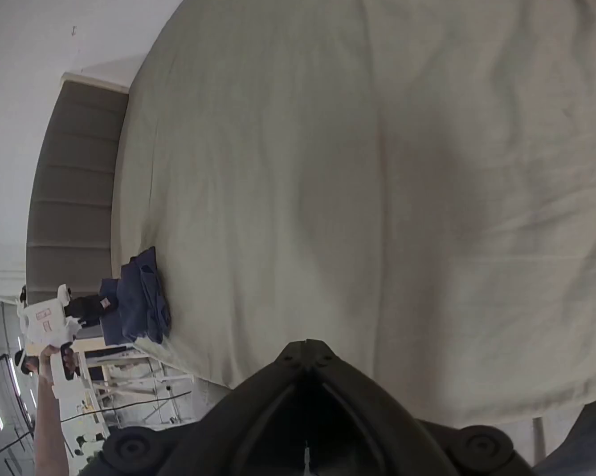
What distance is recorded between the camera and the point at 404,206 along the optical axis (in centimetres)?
16.0

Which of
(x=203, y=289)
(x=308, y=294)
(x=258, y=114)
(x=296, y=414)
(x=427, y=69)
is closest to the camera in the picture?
(x=296, y=414)

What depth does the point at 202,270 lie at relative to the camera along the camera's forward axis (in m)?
0.317

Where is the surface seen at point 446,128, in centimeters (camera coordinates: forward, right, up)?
(14.0, 9.9, 7.4)

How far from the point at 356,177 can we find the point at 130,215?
0.635 meters

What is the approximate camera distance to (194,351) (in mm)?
340

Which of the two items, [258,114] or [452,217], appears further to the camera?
[258,114]

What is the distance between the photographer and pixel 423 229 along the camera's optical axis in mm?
152

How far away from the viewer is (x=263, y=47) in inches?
10.22

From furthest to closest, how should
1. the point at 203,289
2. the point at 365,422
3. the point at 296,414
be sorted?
the point at 203,289 → the point at 296,414 → the point at 365,422

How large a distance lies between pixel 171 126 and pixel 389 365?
0.515 metres

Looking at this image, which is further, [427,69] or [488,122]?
[427,69]

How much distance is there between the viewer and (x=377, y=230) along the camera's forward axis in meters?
0.172

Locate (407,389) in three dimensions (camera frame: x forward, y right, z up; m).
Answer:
(0.152, 0.079, -0.111)

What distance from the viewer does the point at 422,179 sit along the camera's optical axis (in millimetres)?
151

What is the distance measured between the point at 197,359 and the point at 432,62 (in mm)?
449

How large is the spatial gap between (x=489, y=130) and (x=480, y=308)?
11.3cm

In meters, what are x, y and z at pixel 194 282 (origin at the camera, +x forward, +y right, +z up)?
(0.332, -0.144, -0.062)

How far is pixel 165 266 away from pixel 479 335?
44.6cm

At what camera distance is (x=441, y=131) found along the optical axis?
0.142m

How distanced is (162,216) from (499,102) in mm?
487

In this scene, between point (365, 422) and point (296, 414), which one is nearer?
point (365, 422)

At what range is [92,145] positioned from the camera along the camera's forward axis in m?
0.782
